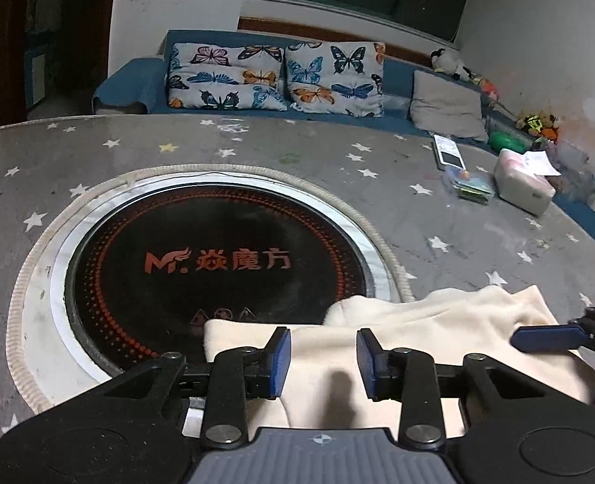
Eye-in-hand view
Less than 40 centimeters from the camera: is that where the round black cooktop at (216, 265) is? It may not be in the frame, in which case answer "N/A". yep
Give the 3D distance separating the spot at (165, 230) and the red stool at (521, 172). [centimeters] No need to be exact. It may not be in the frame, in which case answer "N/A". N/A
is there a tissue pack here yep
